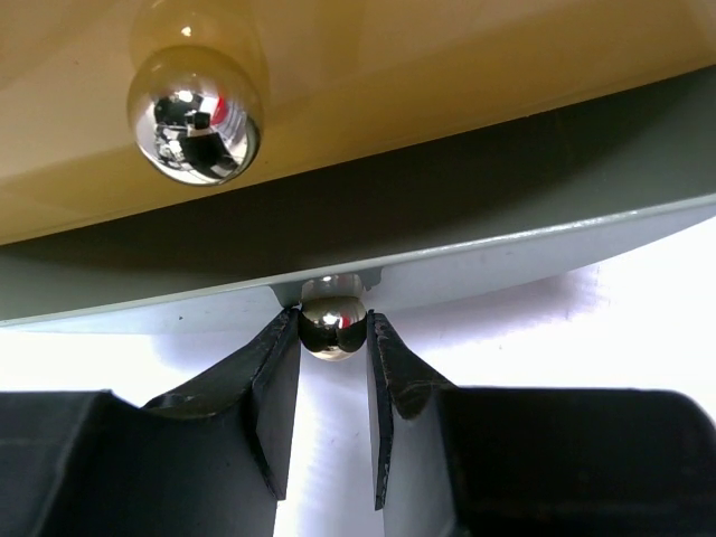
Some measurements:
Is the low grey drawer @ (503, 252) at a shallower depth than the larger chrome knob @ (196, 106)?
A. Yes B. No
B
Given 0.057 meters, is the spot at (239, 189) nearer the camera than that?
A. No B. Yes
A
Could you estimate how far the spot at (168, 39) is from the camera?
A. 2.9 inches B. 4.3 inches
A
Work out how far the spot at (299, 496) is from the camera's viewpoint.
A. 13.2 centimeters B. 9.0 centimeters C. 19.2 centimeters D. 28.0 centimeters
C
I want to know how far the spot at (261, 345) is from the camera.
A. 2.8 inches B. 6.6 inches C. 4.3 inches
C
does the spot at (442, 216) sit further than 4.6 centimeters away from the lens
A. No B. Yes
B
